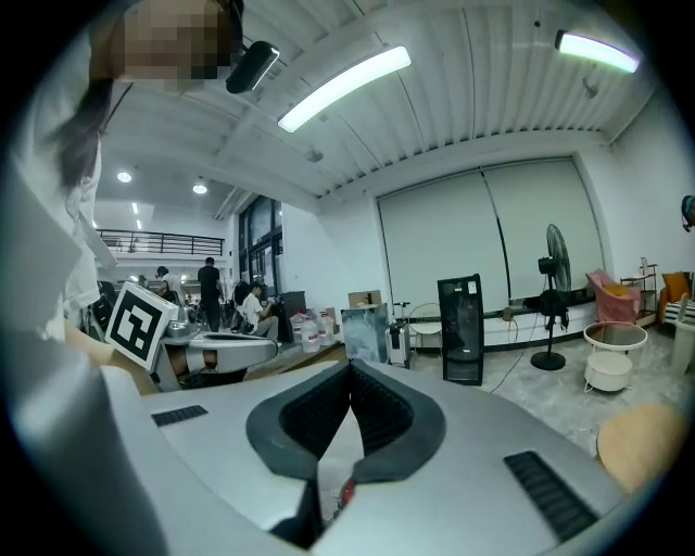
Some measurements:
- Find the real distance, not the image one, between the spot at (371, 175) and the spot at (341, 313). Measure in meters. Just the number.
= 2.27
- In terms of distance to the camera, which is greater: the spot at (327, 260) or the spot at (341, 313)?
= spot at (327, 260)
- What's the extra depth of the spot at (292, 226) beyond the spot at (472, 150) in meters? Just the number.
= 1.89
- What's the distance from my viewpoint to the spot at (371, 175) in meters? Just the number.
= 2.45
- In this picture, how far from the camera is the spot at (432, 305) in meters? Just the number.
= 2.29
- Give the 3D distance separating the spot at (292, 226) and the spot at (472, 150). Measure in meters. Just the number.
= 3.64
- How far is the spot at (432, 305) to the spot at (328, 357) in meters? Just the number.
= 1.73
